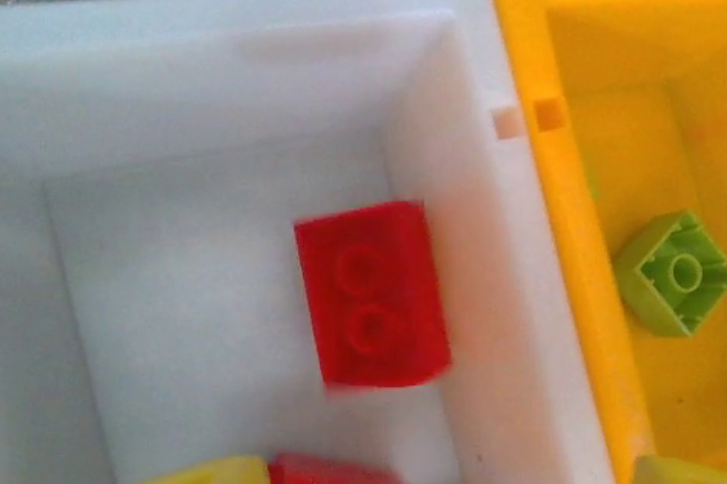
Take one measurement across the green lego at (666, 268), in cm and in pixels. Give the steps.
Actual span ≈ 3.8 cm
Opposite edges: (636, 232), (706, 316)
Span in the image = sqrt((706 - 636)^2 + (316 - 232)^2) = 109 px
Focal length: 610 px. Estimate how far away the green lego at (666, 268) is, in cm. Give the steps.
Depth = focal length * actual span / span in the image = 610 * 3.8 / 109 = 21.3 cm
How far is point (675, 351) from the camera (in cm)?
22.7
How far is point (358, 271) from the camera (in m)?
0.166
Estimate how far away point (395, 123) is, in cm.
17.8
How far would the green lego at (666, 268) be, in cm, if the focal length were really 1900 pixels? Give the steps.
Depth = focal length * actual span / span in the image = 1900 * 3.8 / 109 = 66.2 cm
